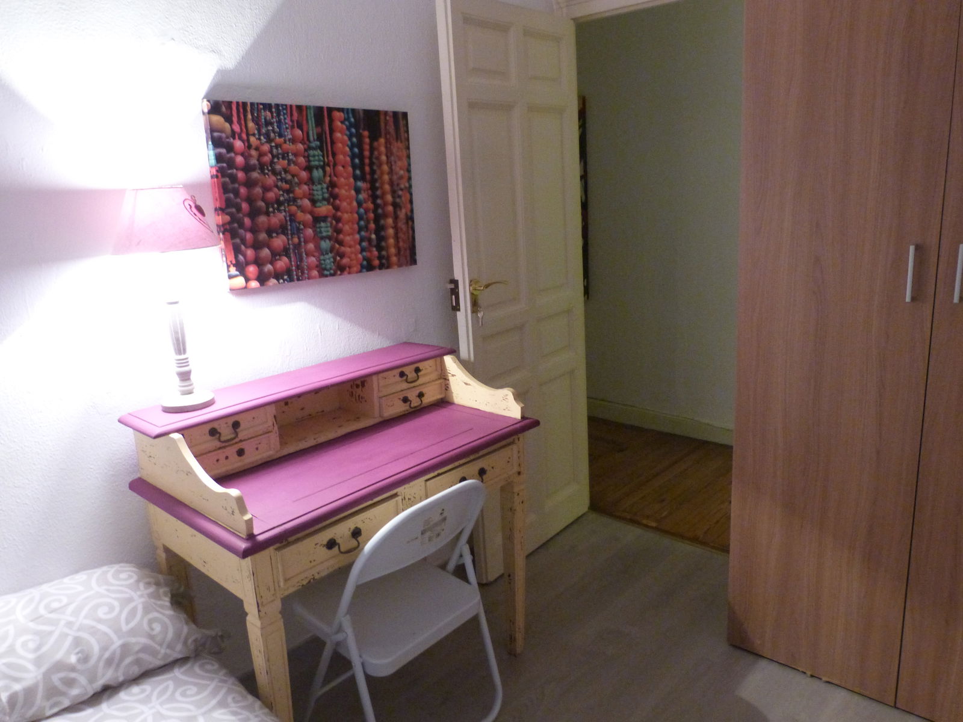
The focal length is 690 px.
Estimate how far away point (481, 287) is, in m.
2.318
